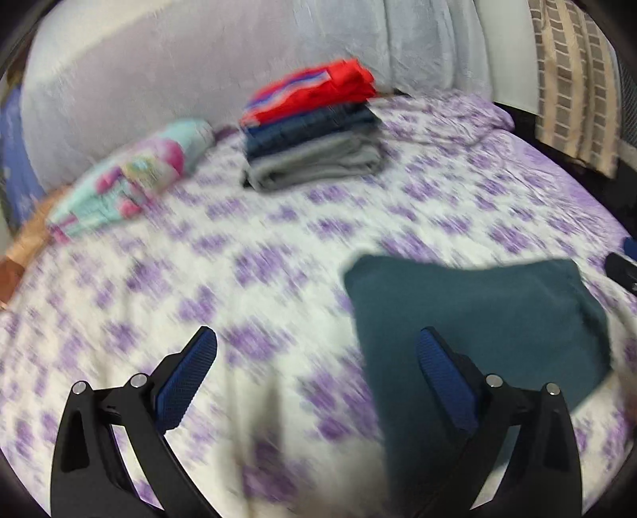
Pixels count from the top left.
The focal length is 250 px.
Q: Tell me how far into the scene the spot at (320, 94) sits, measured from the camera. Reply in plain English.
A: The z-distance from the camera to the spot at (320, 94) is 317 mm.
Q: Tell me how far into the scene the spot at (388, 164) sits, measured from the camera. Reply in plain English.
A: The z-distance from the camera to the spot at (388, 164) is 446 mm.
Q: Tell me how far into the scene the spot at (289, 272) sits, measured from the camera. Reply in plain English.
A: The z-distance from the camera to the spot at (289, 272) is 240 mm.
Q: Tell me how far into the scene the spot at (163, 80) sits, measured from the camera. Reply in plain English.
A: The z-distance from the camera to the spot at (163, 80) is 503 mm.
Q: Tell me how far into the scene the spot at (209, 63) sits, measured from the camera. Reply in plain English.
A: The z-distance from the camera to the spot at (209, 63) is 514 mm.
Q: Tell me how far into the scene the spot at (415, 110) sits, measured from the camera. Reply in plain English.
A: The z-distance from the camera to the spot at (415, 110) is 595 mm.
